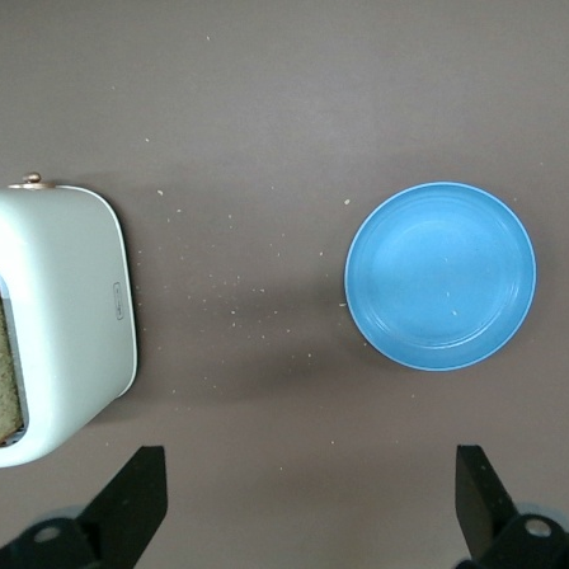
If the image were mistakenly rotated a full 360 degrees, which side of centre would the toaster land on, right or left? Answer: left
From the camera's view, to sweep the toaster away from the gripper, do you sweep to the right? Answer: no
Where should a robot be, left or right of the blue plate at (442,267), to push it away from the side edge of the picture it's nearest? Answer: right
